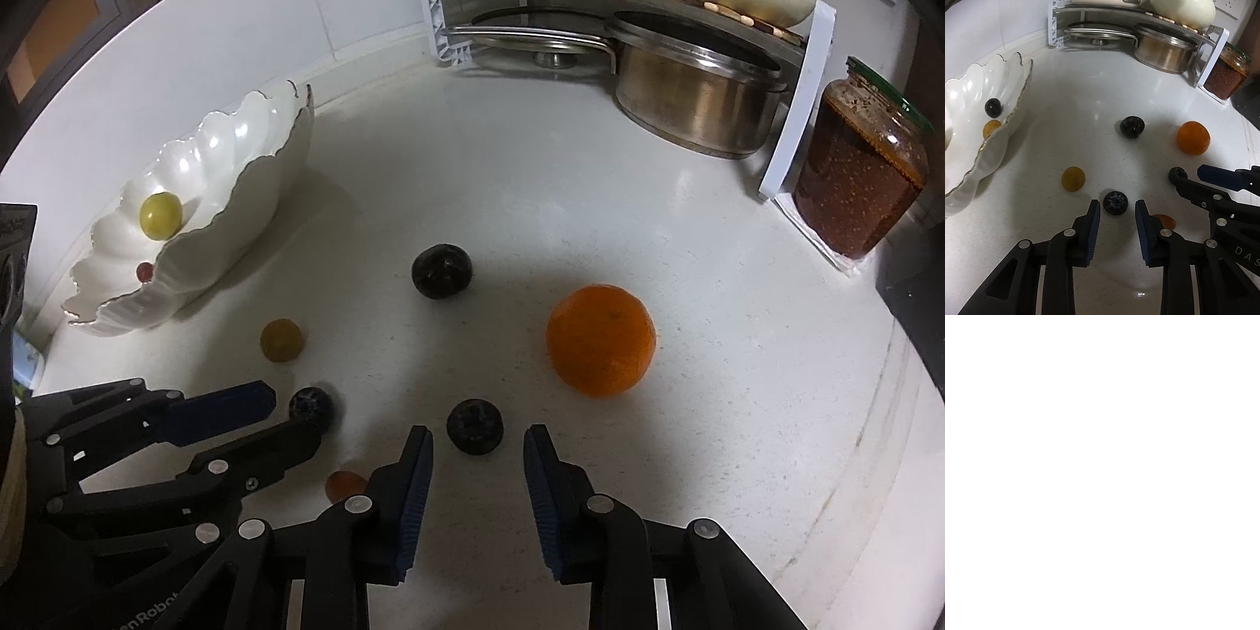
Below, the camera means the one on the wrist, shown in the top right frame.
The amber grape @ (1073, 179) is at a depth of 5.3 inches.
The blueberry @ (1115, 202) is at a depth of 5.0 inches.
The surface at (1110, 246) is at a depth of 4.7 inches.
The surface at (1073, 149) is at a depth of 6.7 inches.
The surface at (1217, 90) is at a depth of 10.3 inches.
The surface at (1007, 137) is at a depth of 4.7 inches.
